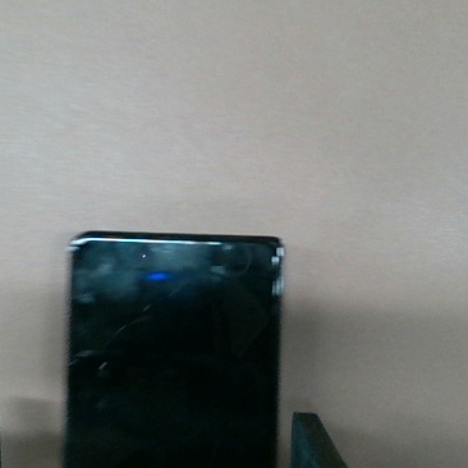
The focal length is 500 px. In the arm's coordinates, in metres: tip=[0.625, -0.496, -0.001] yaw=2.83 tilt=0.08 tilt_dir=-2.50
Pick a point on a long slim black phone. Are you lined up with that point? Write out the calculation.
Long slim black phone: pixel (174, 384)
Where the gripper would land: (146, 423)
Gap right in the picture ≈ 0.009 m
Gap up in the picture ≈ 0.015 m
Picture right, in the arm's axes = (cos(yaw), sin(yaw)) = (cos(2.83), sin(2.83)) = (-0.952, 0.307)
Picture up, in the arm's axes = (-sin(yaw), cos(yaw)) = (-0.307, -0.952)
Move = gap right × picture right + gap up × picture up = 0.009 × (-0.952, 0.307) + 0.015 × (-0.307, -0.952) = (-0.013, -0.012) m
Goal = tip + move = (0.625, -0.496) + (-0.013, -0.012) = (0.612, -0.508) m
Length of the move = √((-0.013)² + (-0.012)²) = 0.018 m
Lined up (within 0.02 m)? 0.018 < 0.02, so yes
